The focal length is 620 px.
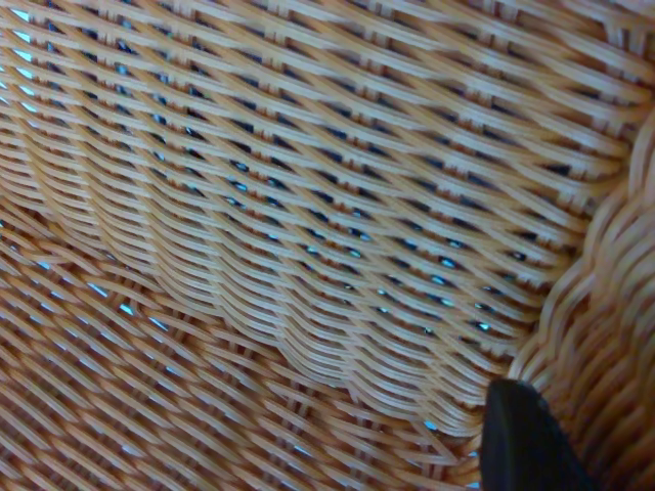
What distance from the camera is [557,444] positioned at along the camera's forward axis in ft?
0.32

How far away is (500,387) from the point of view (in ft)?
0.39

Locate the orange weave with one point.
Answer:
(288,226)

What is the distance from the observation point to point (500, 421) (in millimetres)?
108
